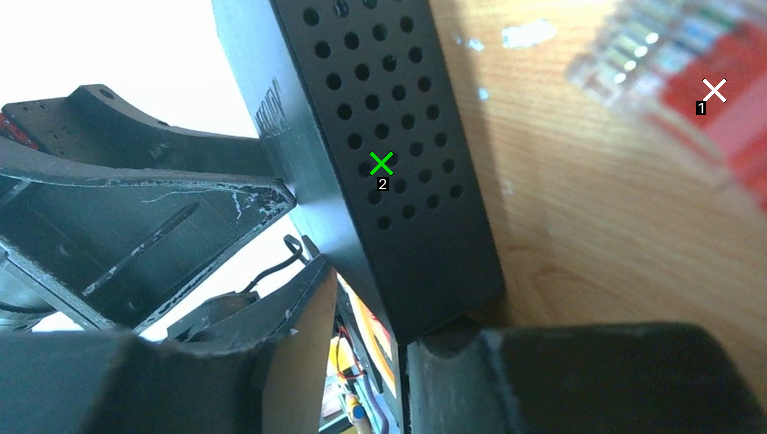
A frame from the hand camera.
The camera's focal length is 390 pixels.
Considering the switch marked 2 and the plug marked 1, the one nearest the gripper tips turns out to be the switch.
